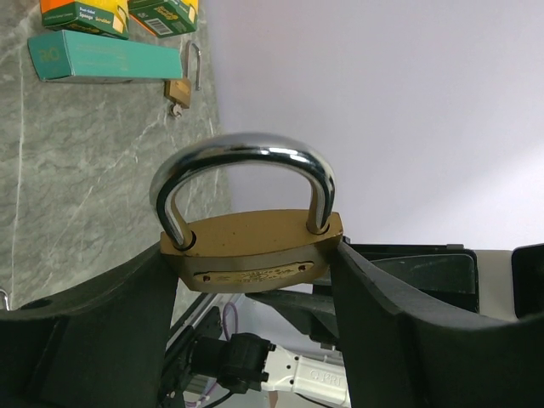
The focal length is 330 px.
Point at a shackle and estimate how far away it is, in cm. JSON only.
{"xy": [239, 148], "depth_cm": 8.1}
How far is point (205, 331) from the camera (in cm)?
62.6
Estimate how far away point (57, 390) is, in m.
0.064
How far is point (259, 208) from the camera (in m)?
0.778
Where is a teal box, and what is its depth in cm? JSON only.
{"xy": [65, 55], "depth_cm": 30.8}
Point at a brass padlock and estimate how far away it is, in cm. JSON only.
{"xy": [256, 251], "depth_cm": 11.5}
